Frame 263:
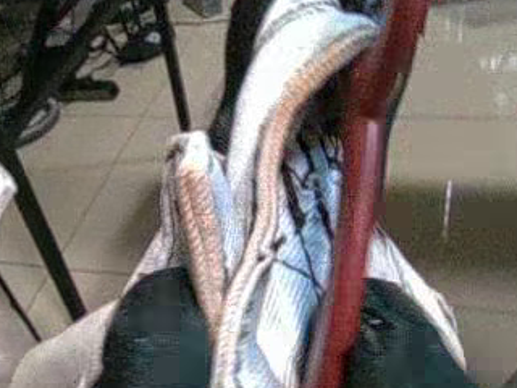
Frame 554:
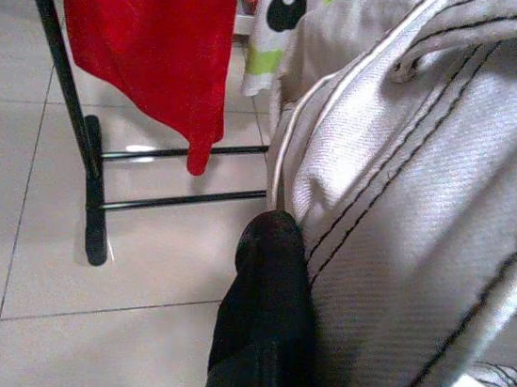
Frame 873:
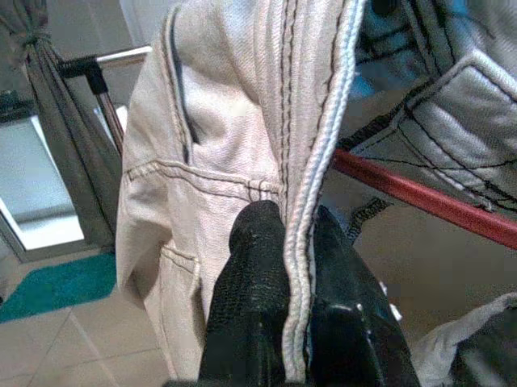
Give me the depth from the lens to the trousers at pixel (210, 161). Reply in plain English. Looks like 4.8 inches.
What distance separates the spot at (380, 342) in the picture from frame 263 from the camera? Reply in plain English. Somewhere near 2.8 inches.
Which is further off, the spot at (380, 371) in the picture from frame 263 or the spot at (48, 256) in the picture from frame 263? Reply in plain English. Probably the spot at (48, 256) in the picture from frame 263.
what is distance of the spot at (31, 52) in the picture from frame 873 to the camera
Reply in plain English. The camera is 42.3 inches from the spot at (31, 52) in the picture from frame 873.
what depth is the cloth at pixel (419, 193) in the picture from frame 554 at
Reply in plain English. Around 2.4 inches.
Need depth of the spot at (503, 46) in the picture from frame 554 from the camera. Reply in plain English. Estimated at 2.5 inches.
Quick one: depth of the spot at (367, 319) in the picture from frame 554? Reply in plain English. Roughly 2.3 inches.
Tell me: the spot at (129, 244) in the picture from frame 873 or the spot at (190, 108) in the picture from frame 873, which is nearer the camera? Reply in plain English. The spot at (190, 108) in the picture from frame 873.
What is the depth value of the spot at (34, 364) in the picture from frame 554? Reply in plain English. Approximately 25.1 inches.
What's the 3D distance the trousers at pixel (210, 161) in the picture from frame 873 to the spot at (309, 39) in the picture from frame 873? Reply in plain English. Looks like 2.6 inches.
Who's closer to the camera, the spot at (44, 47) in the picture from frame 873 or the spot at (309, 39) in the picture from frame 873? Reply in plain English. The spot at (309, 39) in the picture from frame 873, it seems.
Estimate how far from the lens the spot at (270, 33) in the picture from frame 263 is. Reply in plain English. 3.7 inches from the camera.
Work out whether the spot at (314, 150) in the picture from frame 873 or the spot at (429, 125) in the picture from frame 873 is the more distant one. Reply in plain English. The spot at (429, 125) in the picture from frame 873 lies farther out.
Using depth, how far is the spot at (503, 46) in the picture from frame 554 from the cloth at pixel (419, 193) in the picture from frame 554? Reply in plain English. They're about 1.1 inches apart.
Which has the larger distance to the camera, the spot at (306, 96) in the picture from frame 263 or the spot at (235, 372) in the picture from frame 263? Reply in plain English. the spot at (306, 96) in the picture from frame 263
